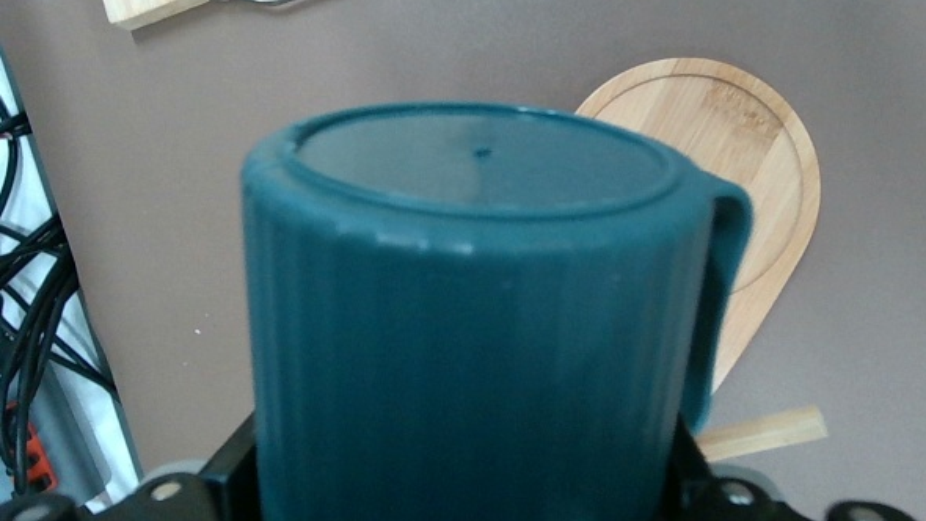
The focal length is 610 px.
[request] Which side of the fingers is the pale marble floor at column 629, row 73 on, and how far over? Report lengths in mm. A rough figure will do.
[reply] I'd need a view that shows the pale marble floor, and this one doesn't.
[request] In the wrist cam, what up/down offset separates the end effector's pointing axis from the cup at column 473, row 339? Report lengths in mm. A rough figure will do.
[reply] up: 51 mm
